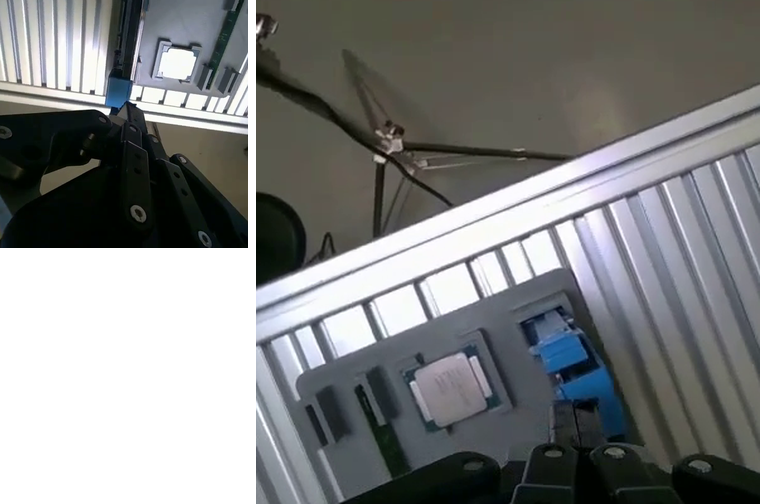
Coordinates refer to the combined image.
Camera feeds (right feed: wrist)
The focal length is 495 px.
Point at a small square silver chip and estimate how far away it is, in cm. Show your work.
Pixel: (449, 389)
Edge pixels: (417, 405), (485, 374)
Size in the image = sqrt((485 - 417)^2 + (405 - 374)^2) = 75 px
Physical size ≈ 5.0 cm
Distance from the camera = focal length * physical size / size in the image = 495 * 5.0 / 75 = 33.0 cm
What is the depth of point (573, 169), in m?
0.340
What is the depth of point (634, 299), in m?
0.344
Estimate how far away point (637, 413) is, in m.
0.346
